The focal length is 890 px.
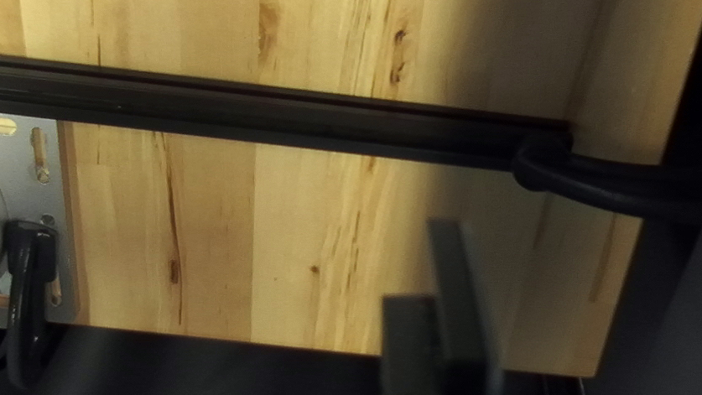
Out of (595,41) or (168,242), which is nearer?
(595,41)

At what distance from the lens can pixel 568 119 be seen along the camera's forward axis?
1.349 feet

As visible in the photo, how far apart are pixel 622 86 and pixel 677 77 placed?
0.077 ft

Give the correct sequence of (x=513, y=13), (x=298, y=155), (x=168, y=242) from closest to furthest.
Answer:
(x=513, y=13) → (x=298, y=155) → (x=168, y=242)

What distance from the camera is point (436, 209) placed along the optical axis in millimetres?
439

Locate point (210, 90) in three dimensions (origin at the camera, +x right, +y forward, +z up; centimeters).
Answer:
(-6.4, 41.1, 4.8)

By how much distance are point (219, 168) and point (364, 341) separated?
0.418 feet

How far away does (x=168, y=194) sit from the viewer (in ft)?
1.460

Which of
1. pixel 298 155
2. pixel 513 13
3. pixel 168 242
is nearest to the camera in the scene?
pixel 513 13

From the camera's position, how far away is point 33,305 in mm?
462

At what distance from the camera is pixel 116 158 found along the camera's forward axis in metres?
0.435

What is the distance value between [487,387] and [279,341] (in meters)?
0.391

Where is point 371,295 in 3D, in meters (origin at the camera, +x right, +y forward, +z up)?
(0.011, 0.468, -0.052)

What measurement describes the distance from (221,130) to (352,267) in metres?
0.106

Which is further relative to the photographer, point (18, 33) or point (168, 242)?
point (168, 242)

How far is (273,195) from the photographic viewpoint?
1.448 feet

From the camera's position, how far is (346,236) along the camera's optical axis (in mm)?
451

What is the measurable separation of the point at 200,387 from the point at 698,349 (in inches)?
13.83

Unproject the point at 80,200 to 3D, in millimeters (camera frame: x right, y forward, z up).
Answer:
(-136, 450, -2)

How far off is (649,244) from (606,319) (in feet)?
0.471

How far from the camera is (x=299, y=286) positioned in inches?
18.45

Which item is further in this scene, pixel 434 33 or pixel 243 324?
pixel 243 324

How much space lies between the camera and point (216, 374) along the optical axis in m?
0.670
